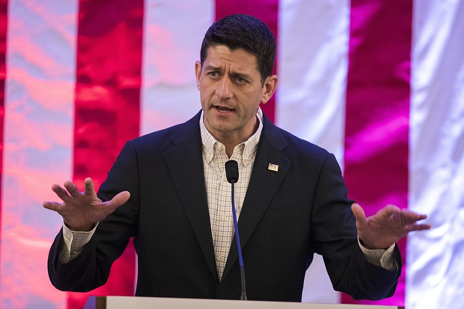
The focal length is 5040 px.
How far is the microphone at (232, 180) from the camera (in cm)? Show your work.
Opposite edges: (231, 159), (245, 300)
Actual span across the view ≈ 28.3 cm
Apparent span = √((245 - 231)² + (300 - 159)²) = 142 px
Depth = focal length × actual span / apparent span = 5040 × 28.3 / 142 = 1004.5 cm
